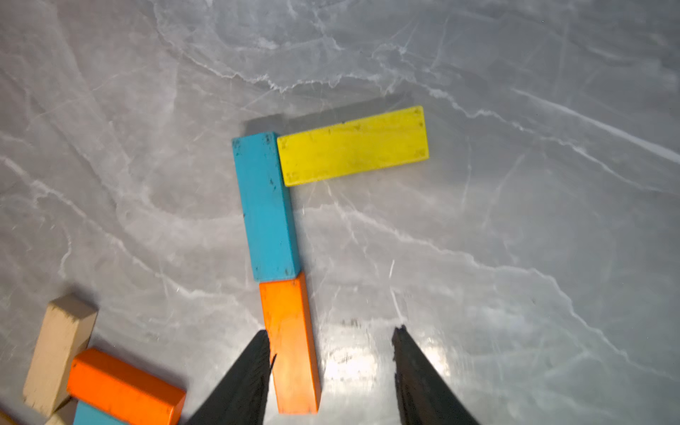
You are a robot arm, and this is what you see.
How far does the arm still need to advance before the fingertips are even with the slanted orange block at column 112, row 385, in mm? 44 mm
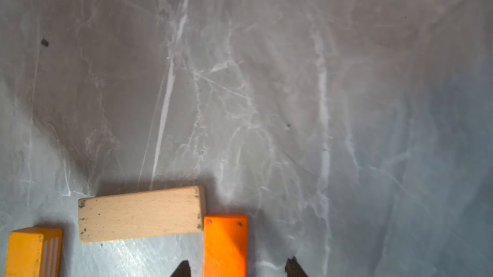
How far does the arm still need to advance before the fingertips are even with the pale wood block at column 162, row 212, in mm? 42 mm
